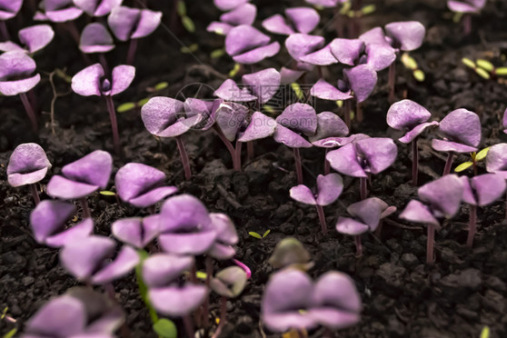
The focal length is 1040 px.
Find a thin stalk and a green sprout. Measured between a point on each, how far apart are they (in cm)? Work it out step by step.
Thin stalk: at (114, 124), depth ≈ 28.2 cm
Green sprout: at (157, 323), depth ≈ 23.7 cm
Offset in the image plane ≈ 4.7 cm
Depth offset = 28.2 - 23.7 = 4.5 cm
Distance = sqrt(offset in the image plane^2 + depth offset^2) = sqrt(4.7^2 + 4.5^2) = 6.5 cm
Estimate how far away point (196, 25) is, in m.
0.329
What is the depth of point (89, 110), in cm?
29.8
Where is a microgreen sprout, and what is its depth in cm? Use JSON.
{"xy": [486, 68], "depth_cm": 29.9}
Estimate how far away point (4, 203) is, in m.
0.268
